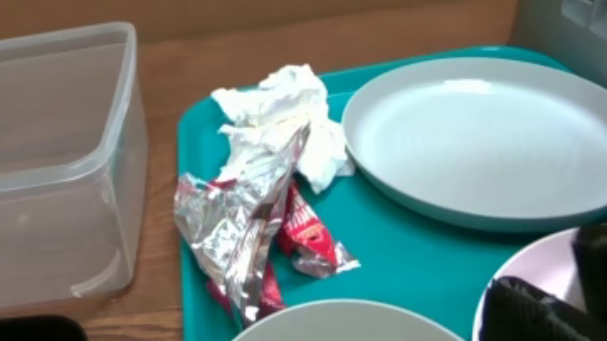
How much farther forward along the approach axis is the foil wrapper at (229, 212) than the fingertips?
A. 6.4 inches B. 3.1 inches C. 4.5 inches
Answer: A.
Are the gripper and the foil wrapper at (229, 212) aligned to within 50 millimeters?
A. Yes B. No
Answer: B.
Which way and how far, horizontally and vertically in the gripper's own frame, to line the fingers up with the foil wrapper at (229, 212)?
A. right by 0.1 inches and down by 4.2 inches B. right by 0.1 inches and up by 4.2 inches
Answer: A.
